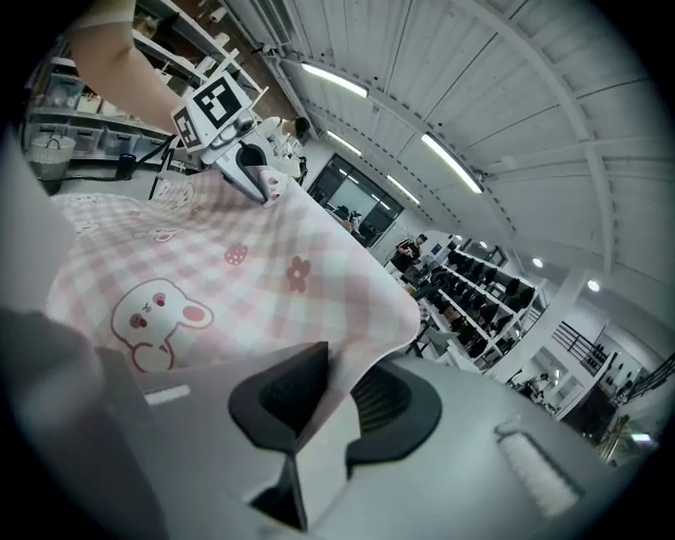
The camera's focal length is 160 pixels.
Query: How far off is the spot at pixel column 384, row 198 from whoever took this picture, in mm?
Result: 5267 millimetres
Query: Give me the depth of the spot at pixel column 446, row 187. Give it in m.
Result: 2.860 metres
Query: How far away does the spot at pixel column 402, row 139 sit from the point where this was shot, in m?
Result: 2.517 metres
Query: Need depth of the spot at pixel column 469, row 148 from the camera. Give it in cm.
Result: 150.8 centimetres
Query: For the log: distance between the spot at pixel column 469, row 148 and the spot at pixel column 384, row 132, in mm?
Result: 1864 millimetres
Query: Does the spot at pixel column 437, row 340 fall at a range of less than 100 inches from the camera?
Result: yep
